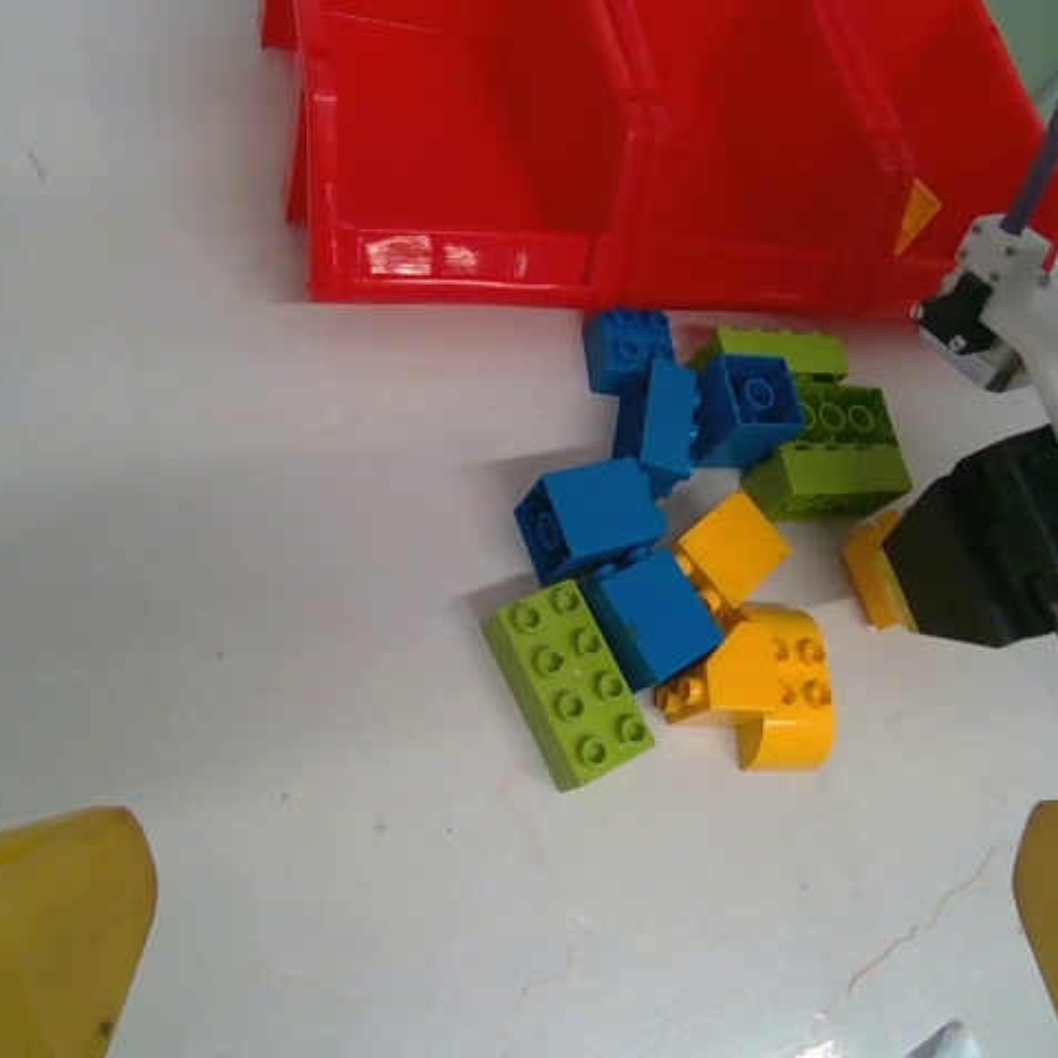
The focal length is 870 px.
<question>Determine the physical width of the green brick located at (x=578, y=706). A rough figure will do.</question>
<answer>Best guess: 0.03 m.</answer>
<question>How far are the green brick located at (x=578, y=706) and the green lego located at (x=814, y=358) from each other? A rough figure will do.</question>
<answer>It's about 0.19 m.</answer>
<question>How long is the green brick located at (x=578, y=706) please? A rough figure will do.</question>
<answer>Around 0.06 m long.</answer>
<question>Estimate the physical length of the blue brick located at (x=583, y=516) from the picture. A rough figure will do.</question>
<answer>Approximately 0.05 m.</answer>
